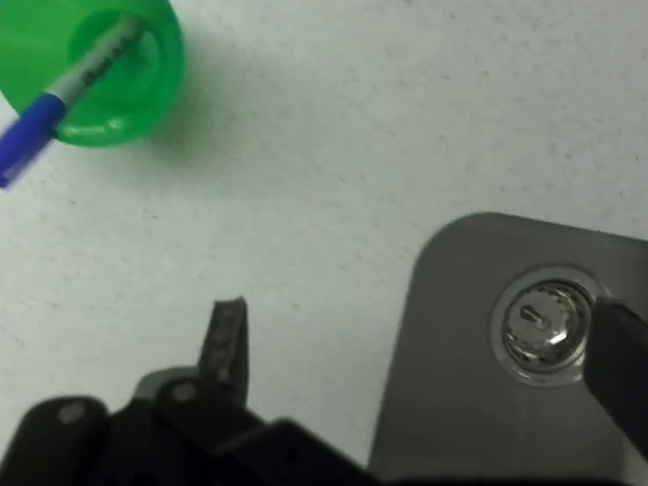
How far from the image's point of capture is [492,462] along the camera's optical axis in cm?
43.4

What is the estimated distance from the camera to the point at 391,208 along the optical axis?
0.375m

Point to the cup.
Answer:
(25,39)

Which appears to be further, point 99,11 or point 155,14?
point 99,11

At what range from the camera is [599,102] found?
1.243 ft

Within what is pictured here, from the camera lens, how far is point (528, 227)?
1.302 feet

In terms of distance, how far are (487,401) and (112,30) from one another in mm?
314

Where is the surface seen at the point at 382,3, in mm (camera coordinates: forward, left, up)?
(348, -31, 128)

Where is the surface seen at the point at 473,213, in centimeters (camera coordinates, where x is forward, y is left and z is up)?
(38.5, -8.8, 1.8)

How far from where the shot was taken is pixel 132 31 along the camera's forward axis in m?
0.311

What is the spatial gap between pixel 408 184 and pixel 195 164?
0.121 m

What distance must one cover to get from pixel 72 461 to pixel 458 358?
34.3 cm

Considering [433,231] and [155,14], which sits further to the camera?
[433,231]

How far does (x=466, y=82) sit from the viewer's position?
0.365 meters

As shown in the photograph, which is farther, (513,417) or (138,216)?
(513,417)

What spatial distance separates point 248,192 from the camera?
0.360 metres

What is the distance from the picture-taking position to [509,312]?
413 mm

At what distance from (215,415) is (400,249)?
28.1 cm
